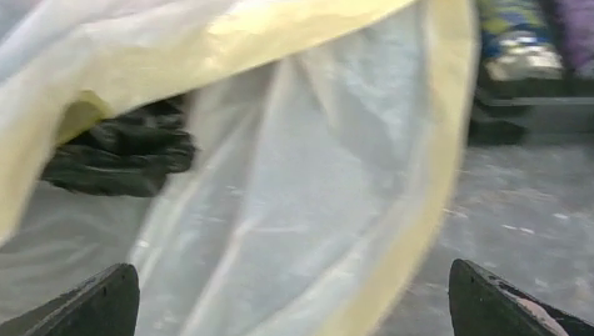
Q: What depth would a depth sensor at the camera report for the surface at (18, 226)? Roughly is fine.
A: 284 millimetres.
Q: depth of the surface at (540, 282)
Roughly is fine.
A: 301 millimetres.
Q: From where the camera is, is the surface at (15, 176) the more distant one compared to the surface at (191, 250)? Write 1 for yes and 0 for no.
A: 0
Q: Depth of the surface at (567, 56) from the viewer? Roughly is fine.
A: 322 millimetres.
